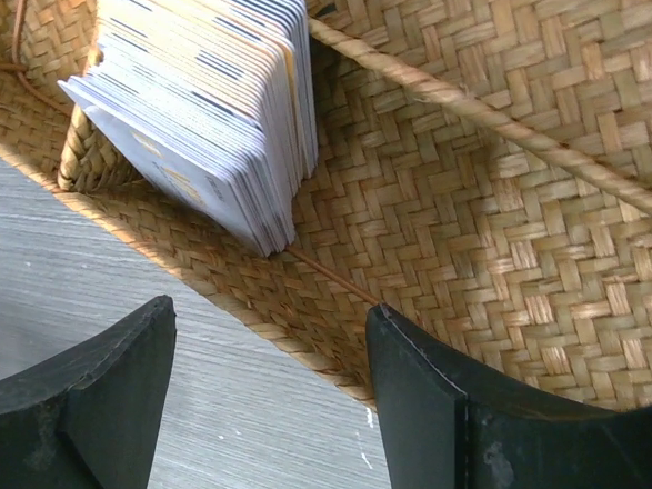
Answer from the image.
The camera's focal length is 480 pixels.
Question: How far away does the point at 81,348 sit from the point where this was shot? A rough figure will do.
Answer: 0.10 m.

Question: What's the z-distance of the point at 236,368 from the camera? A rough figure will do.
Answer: 0.23 m.

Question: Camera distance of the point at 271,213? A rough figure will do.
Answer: 0.16 m.

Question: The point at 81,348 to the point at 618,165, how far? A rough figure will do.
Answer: 0.16 m.

